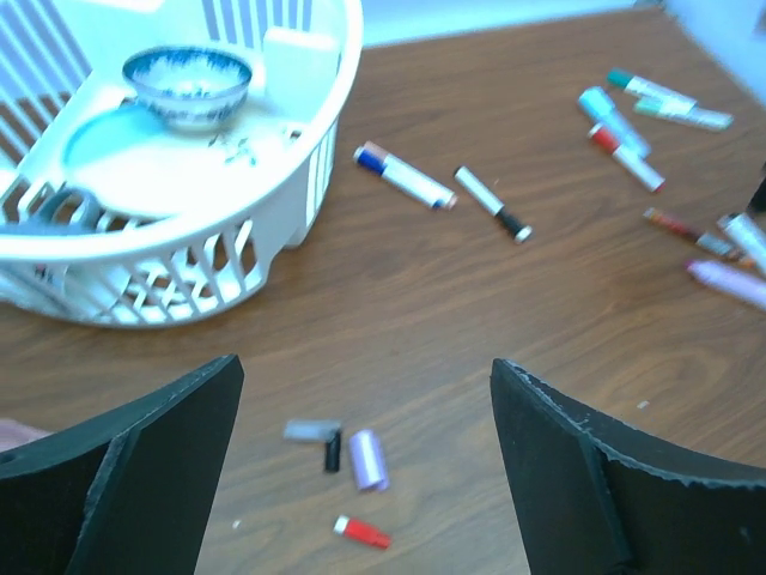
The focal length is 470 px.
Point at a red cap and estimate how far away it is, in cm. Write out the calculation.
Pixel: (600, 134)
Edge pixels: (594, 129), (615, 150)
Apparent span = √((615 − 594)² + (150 − 129)²) = 30 px
Actual span ≈ 3.7 cm
Depth = focal length × actual span ÷ apparent span = 470 × 3.7 ÷ 30 = 58.0 cm
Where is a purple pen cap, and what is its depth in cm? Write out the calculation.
Pixel: (368, 464)
Edge pixels: (360, 431), (374, 489)
Apparent span = √((374 − 360)² + (489 − 431)²) = 60 px
Actual span ≈ 4.3 cm
Depth = focal length × actual span ÷ apparent span = 470 × 4.3 ÷ 60 = 33.7 cm
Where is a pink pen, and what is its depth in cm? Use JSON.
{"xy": [719, 276], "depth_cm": 47.5}
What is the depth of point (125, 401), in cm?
37.2
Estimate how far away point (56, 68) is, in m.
0.476
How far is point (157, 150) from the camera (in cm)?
45.2
